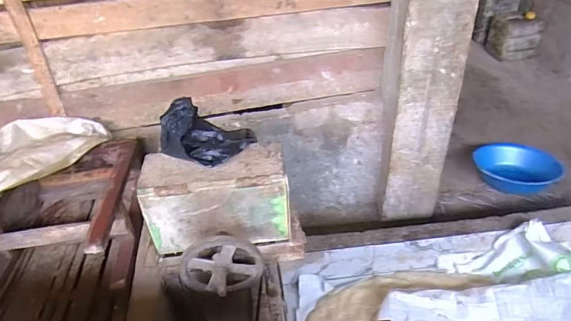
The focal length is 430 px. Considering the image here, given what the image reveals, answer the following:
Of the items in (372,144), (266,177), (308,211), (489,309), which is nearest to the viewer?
(266,177)

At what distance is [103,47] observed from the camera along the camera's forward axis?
1.57m

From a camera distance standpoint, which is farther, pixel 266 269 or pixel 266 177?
pixel 266 269

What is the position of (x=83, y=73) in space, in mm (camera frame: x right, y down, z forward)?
(-765, -328, 1605)

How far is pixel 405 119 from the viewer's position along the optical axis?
66.24 inches

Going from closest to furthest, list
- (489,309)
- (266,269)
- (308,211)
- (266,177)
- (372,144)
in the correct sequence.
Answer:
(266,177) < (266,269) < (489,309) < (372,144) < (308,211)

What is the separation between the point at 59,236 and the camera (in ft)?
4.34

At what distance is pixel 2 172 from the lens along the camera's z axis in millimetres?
1349

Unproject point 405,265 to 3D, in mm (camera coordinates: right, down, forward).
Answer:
(496, 437, 1772)

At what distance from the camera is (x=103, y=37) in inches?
61.06

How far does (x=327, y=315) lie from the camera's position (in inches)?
63.37

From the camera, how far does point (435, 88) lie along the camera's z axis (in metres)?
1.59

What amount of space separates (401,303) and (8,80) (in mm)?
1677

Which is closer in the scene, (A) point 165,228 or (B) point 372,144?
(A) point 165,228

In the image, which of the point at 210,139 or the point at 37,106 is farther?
the point at 37,106

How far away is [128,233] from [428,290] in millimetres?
1101

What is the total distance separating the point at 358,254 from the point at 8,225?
1302 mm

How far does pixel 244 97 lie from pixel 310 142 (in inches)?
13.65

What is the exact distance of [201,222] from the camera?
1.05m

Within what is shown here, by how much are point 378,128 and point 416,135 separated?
0.21 m

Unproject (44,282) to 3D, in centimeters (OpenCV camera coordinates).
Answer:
(-78.2, 39.6, 136.4)

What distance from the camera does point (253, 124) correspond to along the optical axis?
176.2 cm

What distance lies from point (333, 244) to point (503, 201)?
3.395 feet
